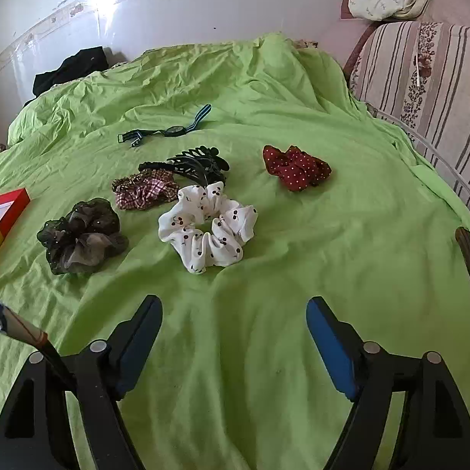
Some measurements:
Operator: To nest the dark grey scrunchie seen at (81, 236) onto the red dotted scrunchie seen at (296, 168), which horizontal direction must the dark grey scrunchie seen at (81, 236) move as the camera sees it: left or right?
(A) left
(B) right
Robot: (B) right
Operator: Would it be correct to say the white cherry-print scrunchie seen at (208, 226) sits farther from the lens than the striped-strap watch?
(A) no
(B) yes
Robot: (A) no
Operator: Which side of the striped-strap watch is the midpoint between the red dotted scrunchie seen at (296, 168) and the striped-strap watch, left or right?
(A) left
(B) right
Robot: (B) right
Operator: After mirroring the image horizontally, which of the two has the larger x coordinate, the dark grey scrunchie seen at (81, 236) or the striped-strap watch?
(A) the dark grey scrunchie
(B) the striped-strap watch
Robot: (A) the dark grey scrunchie
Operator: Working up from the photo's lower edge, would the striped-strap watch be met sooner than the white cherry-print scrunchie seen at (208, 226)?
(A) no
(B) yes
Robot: (A) no
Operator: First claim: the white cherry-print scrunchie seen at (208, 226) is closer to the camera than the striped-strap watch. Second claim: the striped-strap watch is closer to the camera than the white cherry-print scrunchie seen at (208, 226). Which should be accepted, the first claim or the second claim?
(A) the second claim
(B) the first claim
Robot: (B) the first claim
